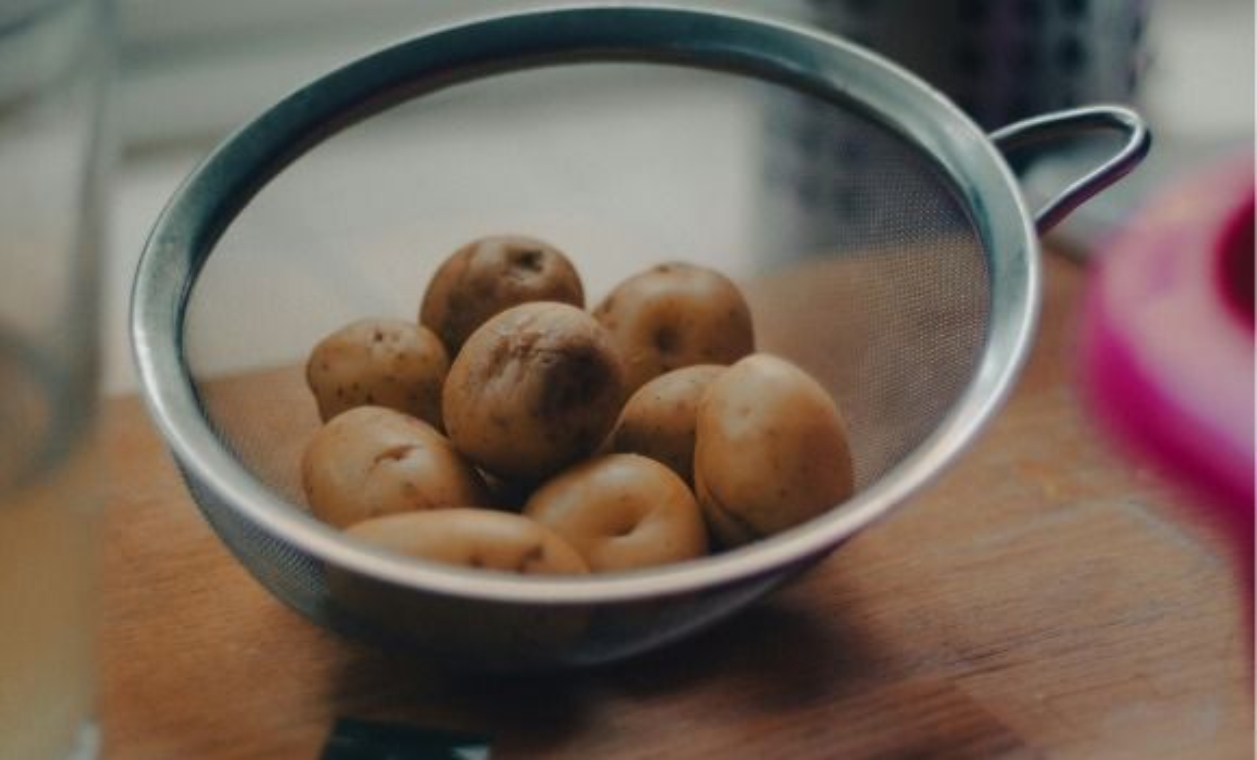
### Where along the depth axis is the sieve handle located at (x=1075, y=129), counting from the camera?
708 mm.

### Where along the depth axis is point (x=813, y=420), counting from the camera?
639 mm.

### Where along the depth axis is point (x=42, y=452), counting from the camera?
639 mm.

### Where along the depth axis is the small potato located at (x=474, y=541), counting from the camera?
615 mm.

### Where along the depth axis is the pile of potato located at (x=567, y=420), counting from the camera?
655 mm.

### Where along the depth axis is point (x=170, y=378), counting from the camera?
662 mm.

